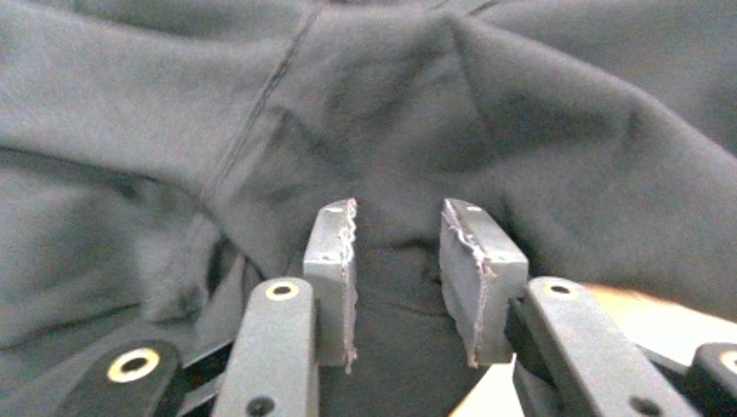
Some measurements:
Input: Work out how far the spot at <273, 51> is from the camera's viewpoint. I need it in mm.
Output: 120 millimeters or so.
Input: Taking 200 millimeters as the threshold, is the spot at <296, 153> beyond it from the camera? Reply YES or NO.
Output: NO.
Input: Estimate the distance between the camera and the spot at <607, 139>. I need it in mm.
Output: Close to 115 millimeters.
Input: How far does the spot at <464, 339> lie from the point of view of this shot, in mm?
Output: It's 85 millimeters away.
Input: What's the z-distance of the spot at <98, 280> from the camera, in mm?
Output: That's 118 millimeters.
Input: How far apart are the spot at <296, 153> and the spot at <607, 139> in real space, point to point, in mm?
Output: Roughly 97 millimeters in a straight line.
